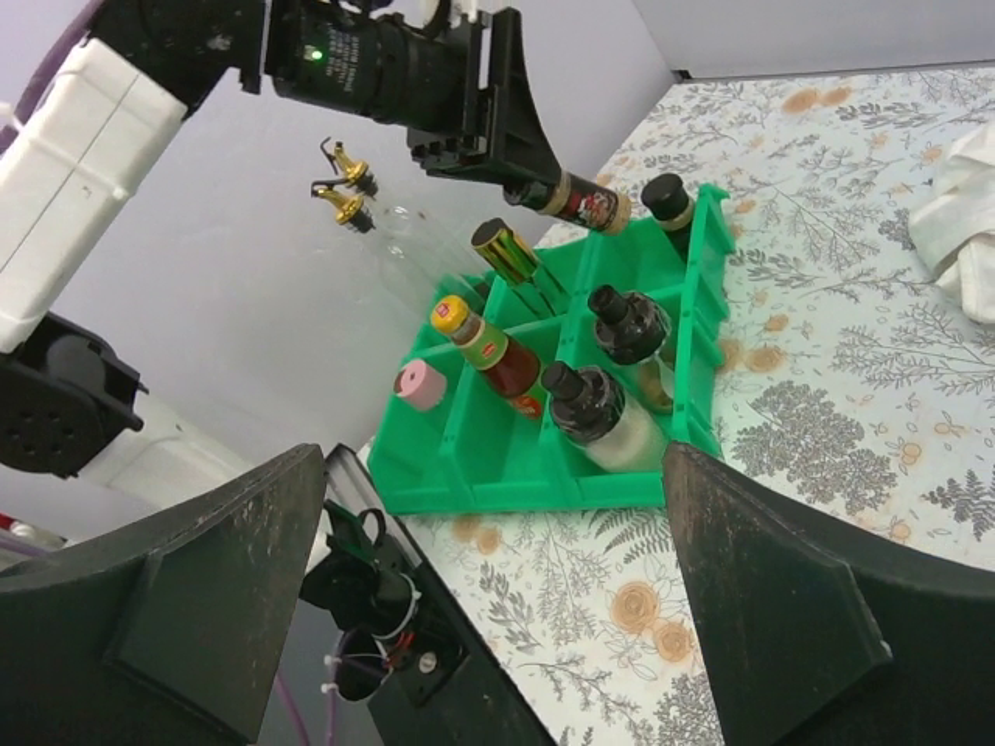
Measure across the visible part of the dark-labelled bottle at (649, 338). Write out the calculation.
True span ≈ 5.3 cm
Opposite edges: (616, 362), (670, 323)
Span in the image = √((670 - 616)² + (362 - 323)²) = 67 px
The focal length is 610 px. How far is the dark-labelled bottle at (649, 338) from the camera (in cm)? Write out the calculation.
Distance = focal length · true span / span in the image = 610 · 5.3 / 67 = 48.3 cm
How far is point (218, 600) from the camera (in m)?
0.092
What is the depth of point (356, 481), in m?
0.807
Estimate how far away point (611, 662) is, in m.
0.461
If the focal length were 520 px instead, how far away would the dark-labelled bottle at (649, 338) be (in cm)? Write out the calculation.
Distance = focal length · true span / span in the image = 520 · 5.3 / 67 = 41.1 cm
